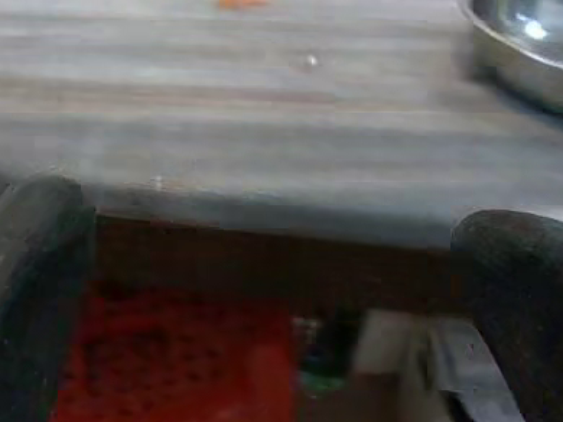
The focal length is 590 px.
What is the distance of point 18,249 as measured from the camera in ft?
0.23

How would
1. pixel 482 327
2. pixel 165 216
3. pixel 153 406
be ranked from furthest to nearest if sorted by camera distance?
pixel 153 406 → pixel 165 216 → pixel 482 327

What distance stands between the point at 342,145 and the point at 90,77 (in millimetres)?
119

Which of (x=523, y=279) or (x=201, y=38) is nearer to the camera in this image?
(x=523, y=279)

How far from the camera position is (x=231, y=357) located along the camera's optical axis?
0.47 meters

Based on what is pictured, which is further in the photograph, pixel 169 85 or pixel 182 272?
pixel 169 85

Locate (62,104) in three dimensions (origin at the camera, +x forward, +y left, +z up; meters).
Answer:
(0.238, 0.092, 0.044)

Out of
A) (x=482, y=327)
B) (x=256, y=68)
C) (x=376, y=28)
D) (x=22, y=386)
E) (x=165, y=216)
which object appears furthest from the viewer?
(x=376, y=28)

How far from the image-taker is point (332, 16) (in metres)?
0.36

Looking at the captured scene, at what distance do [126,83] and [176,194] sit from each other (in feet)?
0.27

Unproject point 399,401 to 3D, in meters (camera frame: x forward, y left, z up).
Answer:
(0.954, -0.185, -0.301)

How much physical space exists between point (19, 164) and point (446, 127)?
0.18m

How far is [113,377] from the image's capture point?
439 millimetres

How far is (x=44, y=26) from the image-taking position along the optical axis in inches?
11.71

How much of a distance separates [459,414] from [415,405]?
0.10m

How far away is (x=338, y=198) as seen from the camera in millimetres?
212

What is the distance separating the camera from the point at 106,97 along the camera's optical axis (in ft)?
0.81

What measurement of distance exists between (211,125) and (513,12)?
7.82 inches

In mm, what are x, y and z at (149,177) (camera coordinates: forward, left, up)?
(208, 48, 12)

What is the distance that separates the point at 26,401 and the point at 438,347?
758mm

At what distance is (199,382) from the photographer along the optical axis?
0.45 meters

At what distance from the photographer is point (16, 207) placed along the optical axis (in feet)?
0.27

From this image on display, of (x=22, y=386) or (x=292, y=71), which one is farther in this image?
(x=292, y=71)
